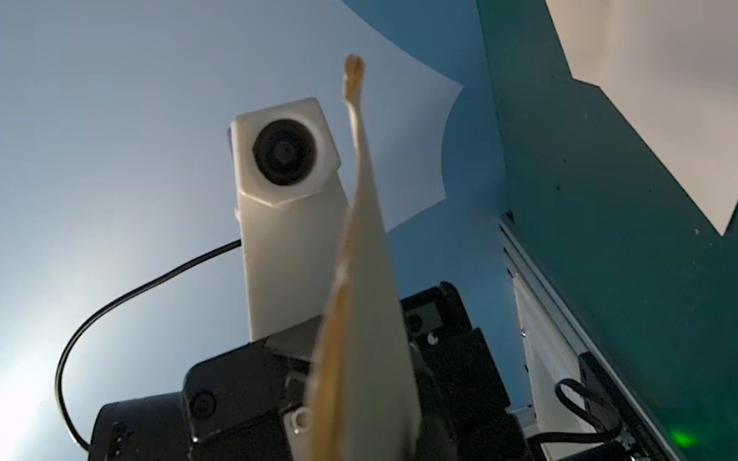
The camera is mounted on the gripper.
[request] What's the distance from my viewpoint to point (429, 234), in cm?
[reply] Depth: 66.5 cm.
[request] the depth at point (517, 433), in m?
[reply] 0.179 m.
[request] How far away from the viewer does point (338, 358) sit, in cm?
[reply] I'd say 7.5 cm.
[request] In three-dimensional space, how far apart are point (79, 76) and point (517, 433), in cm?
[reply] Roughly 56.0 cm in a straight line.
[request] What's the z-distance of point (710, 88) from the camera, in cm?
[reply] 23.0 cm.
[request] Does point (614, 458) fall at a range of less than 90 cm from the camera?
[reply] Yes
